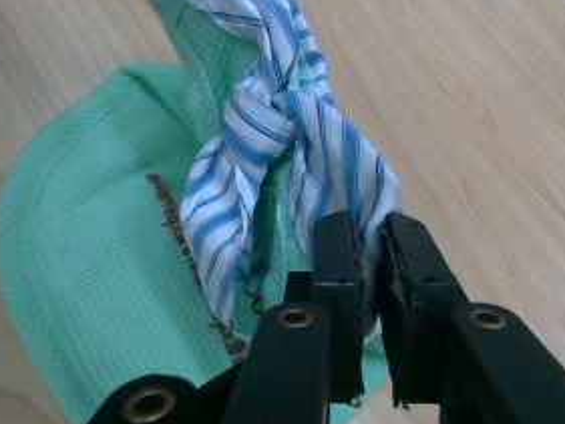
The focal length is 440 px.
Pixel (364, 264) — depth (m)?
Pixel (364, 264) sits about 0.086 metres away.

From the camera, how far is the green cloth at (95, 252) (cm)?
Roughly 17.9 centimetres from the viewpoint.

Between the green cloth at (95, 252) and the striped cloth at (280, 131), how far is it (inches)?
Around 4.5 inches, point to point.

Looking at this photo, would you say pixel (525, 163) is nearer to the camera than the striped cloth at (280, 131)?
Nope

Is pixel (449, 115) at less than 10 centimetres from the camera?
Nope

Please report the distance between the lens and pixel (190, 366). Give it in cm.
Looks like 16.6 centimetres.

